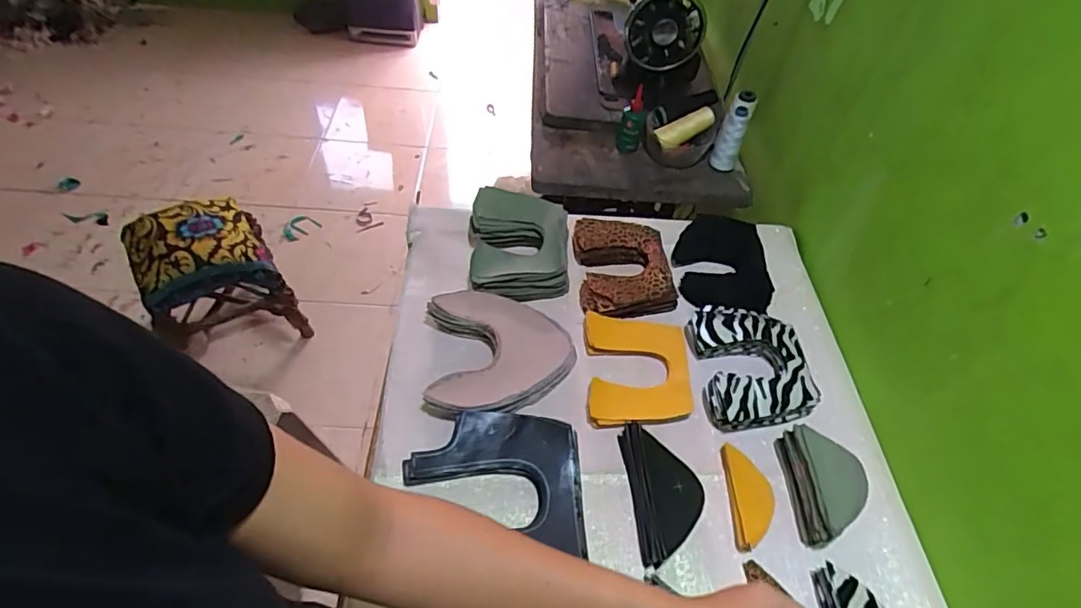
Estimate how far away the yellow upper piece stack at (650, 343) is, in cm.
68.6
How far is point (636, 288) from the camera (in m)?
0.788
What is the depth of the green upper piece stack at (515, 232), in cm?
79.3
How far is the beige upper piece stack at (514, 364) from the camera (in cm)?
68.4
